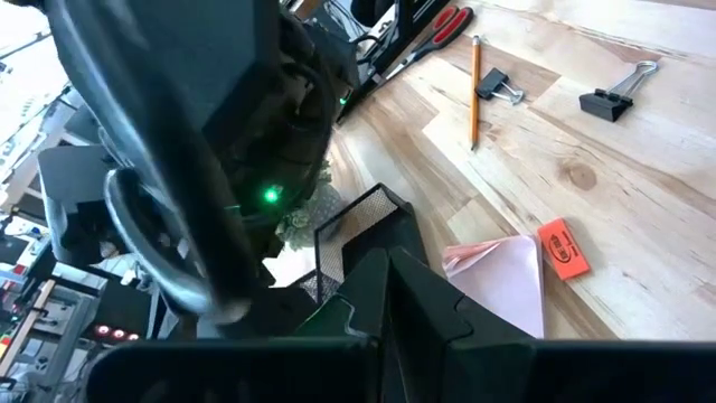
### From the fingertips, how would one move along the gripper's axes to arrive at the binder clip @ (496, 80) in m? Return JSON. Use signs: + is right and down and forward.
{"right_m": 0.140, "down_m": -0.049, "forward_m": 0.329}

